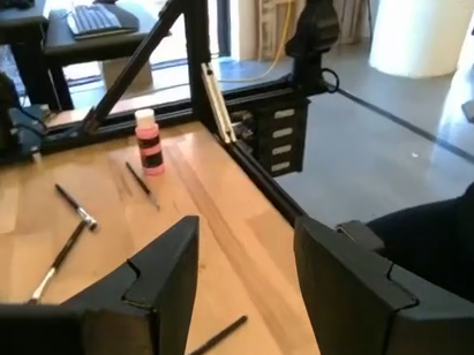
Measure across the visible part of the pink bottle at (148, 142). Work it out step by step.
Physical size ≈ 10.3 cm
Edge pixels: (144, 110), (153, 175)
Size in pixels = √((153 - 144)² + (175 - 110)²) = 66 px
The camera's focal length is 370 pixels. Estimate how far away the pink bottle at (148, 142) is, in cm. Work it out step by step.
Depth = focal length × physical size / size in pixels = 370 × 10.3 / 66 = 57.7 cm
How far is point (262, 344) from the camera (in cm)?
34.0
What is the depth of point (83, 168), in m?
0.607
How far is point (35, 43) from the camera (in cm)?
98.8
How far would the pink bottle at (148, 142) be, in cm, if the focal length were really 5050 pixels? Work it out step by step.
Depth = focal length × physical size / size in pixels = 5050 × 10.3 / 66 = 788.1 cm
